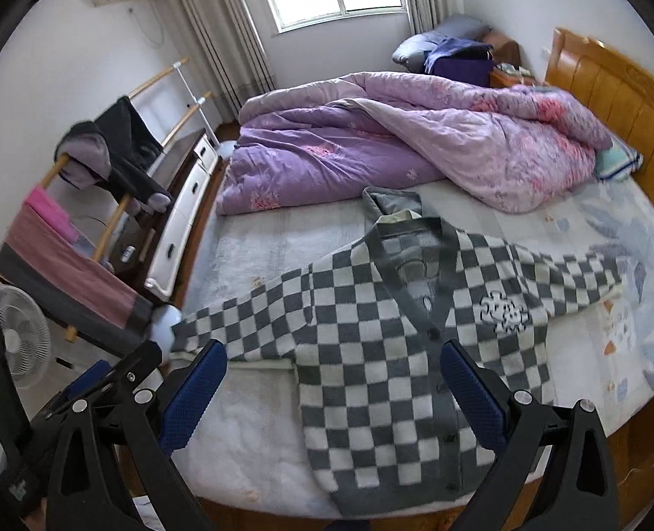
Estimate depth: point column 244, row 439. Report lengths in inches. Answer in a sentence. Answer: The z-distance from the camera to point column 244, row 439 is 18.5 in.
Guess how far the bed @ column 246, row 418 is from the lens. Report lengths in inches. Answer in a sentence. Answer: The bed @ column 246, row 418 appears at a camera distance of 19.6 in.
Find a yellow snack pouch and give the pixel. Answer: There isn't a yellow snack pouch in this view.
